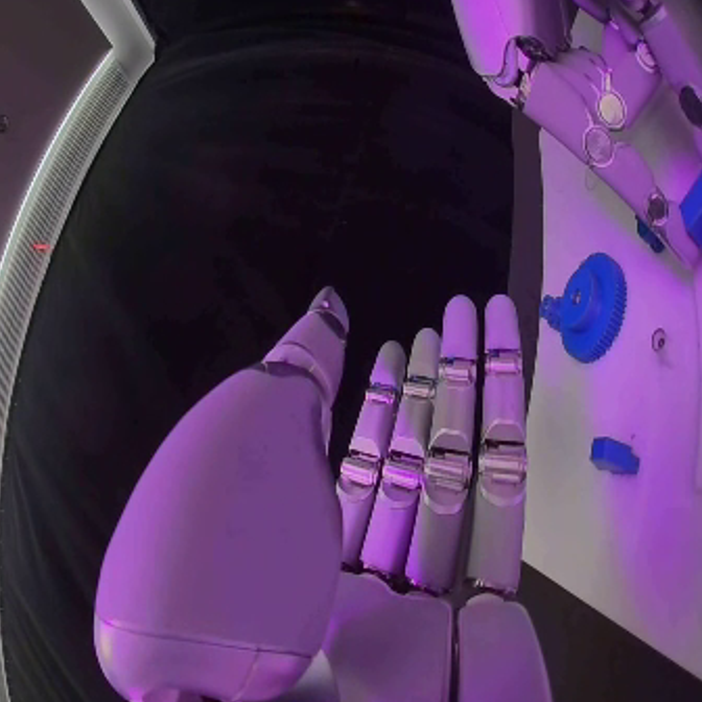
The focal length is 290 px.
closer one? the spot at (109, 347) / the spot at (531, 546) Looks like the spot at (531, 546).
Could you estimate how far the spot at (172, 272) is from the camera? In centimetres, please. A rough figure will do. The spot at (172, 272) sits about 63cm away.
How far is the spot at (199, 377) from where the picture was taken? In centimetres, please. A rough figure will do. 56cm or so.
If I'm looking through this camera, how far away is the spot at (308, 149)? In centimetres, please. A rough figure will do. The depth is 68cm.
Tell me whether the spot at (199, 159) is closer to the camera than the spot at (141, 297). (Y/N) N
